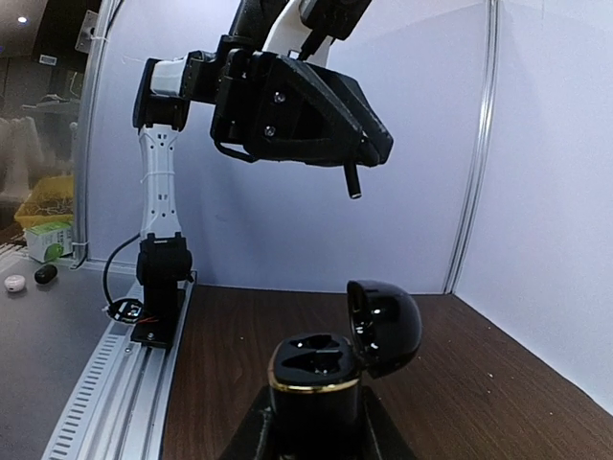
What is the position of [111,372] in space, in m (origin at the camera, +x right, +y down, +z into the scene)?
(-0.272, 0.196, 0.354)

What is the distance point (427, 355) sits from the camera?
1.781 ft

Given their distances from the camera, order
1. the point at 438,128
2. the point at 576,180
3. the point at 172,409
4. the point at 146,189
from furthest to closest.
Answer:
1. the point at 438,128
2. the point at 576,180
3. the point at 146,189
4. the point at 172,409

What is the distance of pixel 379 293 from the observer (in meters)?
0.087

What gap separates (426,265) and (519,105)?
0.518 m

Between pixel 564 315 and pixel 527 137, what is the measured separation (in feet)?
1.438

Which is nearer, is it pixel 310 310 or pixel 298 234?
pixel 310 310

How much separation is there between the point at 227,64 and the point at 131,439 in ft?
1.225

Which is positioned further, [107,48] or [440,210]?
[440,210]

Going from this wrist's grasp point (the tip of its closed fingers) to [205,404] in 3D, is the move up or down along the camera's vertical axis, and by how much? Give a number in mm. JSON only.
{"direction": "down", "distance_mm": 168}

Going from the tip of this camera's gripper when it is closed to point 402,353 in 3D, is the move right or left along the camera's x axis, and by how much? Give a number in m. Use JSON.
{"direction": "right", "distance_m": 0.021}

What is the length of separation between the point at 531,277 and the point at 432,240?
303mm

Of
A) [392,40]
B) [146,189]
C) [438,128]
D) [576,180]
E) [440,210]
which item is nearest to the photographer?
[146,189]

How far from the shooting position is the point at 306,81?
0.165 meters

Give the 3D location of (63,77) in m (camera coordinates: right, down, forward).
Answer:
(-0.637, -0.388, 0.604)

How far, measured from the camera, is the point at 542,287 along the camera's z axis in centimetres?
59.9

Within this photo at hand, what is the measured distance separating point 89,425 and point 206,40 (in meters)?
0.727

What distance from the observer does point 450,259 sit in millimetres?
903

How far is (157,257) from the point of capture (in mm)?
463

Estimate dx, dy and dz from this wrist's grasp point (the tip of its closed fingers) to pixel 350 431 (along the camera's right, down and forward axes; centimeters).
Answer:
(0.8, -0.6, -2.5)

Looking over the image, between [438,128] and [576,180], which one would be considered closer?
[576,180]

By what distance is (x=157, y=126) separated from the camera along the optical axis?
480mm

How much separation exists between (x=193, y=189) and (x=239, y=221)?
0.129 meters

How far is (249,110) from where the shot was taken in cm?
19.6

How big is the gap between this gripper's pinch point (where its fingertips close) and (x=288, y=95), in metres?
0.160

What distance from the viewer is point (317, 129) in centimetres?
20.3

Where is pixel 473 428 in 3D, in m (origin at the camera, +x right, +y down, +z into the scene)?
(0.227, 0.281, 0.356)
